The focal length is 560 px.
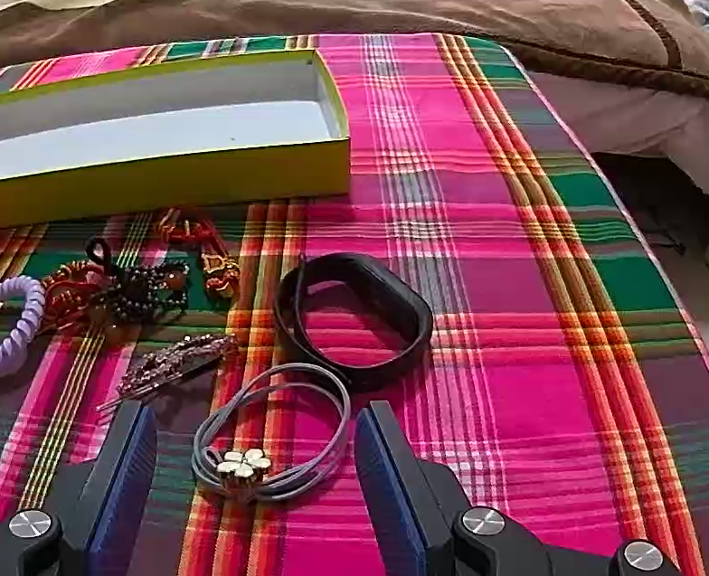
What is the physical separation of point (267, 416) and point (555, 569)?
13.3 cm

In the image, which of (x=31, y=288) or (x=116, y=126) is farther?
(x=116, y=126)

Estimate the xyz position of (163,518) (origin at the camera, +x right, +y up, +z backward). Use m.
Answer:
(-0.059, -0.075, -0.160)

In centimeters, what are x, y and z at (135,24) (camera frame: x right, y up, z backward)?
(-33.7, 42.7, -77.2)

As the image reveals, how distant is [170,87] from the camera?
1.232 feet

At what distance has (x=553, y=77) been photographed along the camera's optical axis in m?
0.789

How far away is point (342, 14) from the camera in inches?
30.90

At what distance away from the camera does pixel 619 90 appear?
79.7 centimetres

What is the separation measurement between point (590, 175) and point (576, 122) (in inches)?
23.41

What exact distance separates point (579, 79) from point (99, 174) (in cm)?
77.4

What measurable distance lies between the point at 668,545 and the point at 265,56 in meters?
0.384

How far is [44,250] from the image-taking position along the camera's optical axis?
0.258m

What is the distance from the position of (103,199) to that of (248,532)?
195mm

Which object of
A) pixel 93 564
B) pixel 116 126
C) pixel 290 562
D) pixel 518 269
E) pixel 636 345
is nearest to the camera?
pixel 93 564

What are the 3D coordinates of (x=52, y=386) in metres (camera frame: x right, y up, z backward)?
(-0.118, -0.040, -0.195)

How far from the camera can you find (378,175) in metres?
0.313

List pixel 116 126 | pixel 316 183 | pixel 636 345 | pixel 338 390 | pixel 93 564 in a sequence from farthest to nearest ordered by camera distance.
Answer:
pixel 116 126
pixel 316 183
pixel 636 345
pixel 338 390
pixel 93 564

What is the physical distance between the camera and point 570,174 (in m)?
0.319

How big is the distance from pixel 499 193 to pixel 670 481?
0.179 meters

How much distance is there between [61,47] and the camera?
734mm

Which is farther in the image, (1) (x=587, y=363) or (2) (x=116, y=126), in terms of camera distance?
(2) (x=116, y=126)

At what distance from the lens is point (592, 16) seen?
2.678 ft

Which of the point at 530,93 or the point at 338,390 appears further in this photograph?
the point at 530,93
